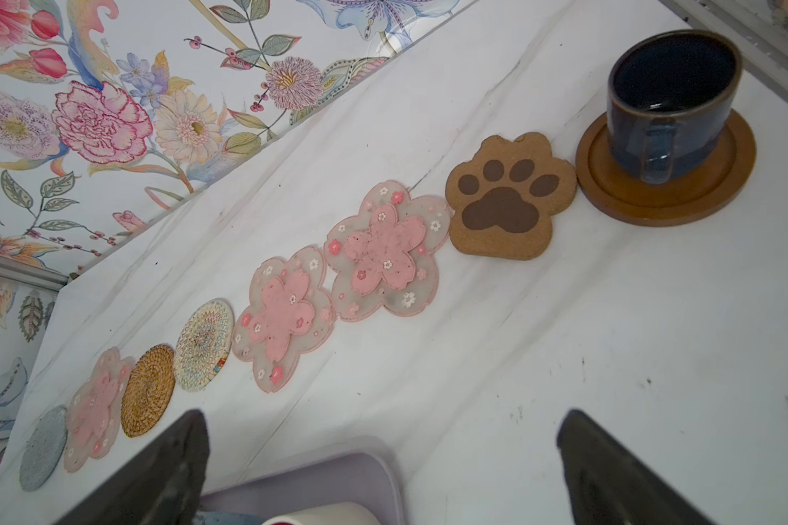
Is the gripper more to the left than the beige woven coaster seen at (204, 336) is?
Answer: no
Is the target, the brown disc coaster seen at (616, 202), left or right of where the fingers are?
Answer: right
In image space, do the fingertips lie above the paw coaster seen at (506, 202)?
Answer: no
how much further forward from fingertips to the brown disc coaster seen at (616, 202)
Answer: 18.9 cm
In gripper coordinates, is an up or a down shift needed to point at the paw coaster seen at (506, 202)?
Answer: down
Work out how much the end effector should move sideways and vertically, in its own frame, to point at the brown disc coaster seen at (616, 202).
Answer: 18.6 cm right, 2.0 cm down
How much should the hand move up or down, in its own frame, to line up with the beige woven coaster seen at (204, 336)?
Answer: 24.0 cm down
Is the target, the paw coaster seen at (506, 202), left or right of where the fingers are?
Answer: right
